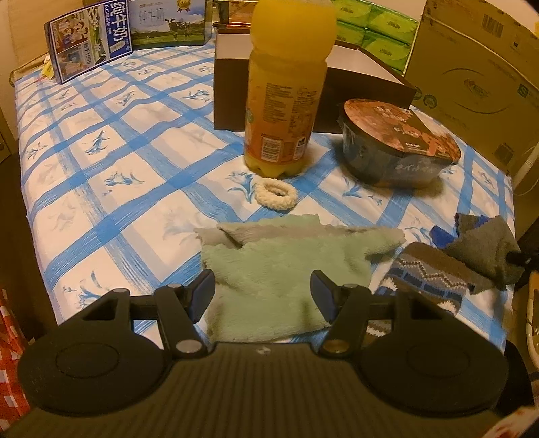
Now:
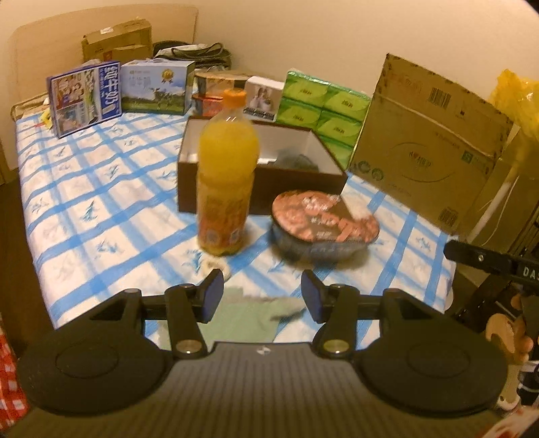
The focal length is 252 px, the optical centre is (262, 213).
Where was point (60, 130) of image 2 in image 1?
[62, 75]
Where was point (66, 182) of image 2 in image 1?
[70, 118]
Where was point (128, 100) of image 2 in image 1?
[139, 36]
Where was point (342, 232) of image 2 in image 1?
[429, 146]
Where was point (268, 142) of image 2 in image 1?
hidden
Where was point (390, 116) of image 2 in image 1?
[442, 39]
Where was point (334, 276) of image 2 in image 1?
[415, 204]
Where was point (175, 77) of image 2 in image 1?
[192, 5]
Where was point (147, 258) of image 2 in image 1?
[177, 186]
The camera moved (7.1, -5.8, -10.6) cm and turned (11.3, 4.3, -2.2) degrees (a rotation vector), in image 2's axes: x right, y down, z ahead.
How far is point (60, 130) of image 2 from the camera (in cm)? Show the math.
In image 1: (62, 75)
Lens distortion: too large to triangulate
Depth ~ 62.2 cm
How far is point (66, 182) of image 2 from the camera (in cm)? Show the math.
In image 1: (70, 118)
Lens distortion: too large to triangulate
Depth ~ 48.7 cm
